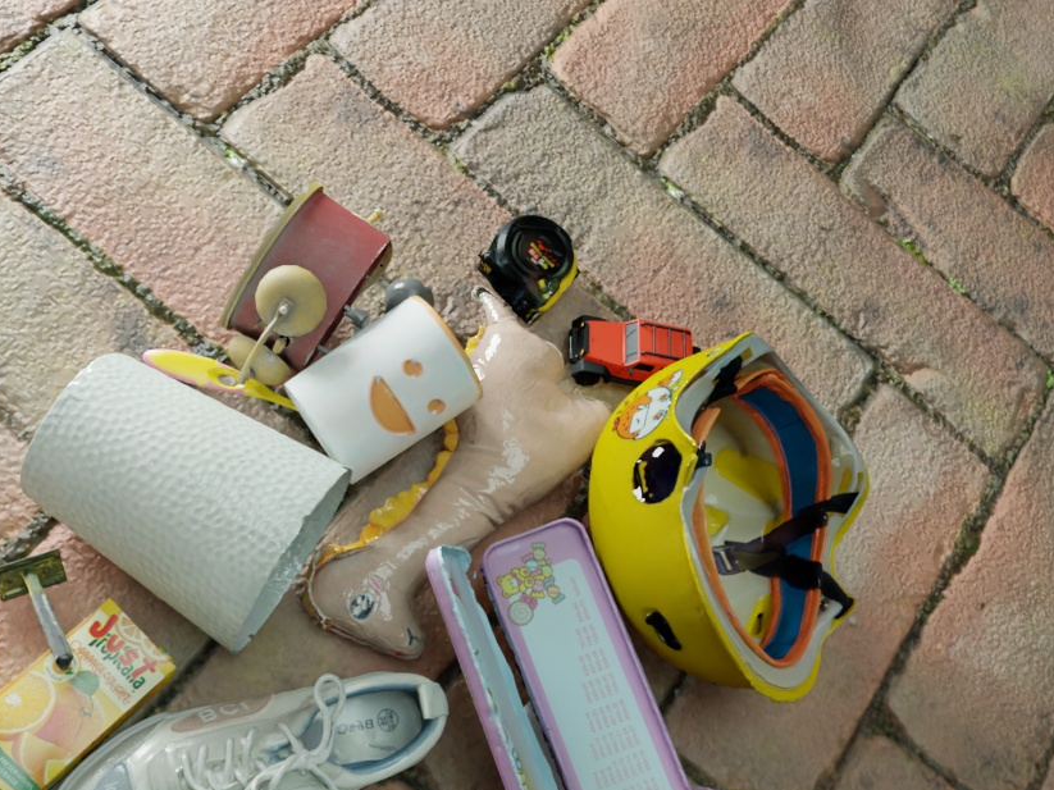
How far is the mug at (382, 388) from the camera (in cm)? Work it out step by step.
Edge pixels: (312, 435), (457, 339)
True span: about 11.4 cm
Span in the image = sqrt((457 - 312)^2 + (435 - 339)^2) = 174 px
Focal length: about 1180 px
Distance = focal length * true span / span in the image = 1180 * 11.4 / 174 = 77.3 cm
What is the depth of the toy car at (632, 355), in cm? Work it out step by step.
Edge pixels: (567, 350), (697, 350)
True span: about 9.9 cm
Span in the image = 697 - 567 = 130 px
Distance = focal length * true span / span in the image = 1180 * 9.9 / 130 = 89.9 cm
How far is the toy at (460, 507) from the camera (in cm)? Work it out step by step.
Edge pixels: (554, 344), (370, 649)
True span: about 24.7 cm
Span in the image = sqrt((554 - 370)^2 + (649 - 344)^2) = 356 px
Distance = focal length * true span / span in the image = 1180 * 24.7 / 356 = 81.9 cm
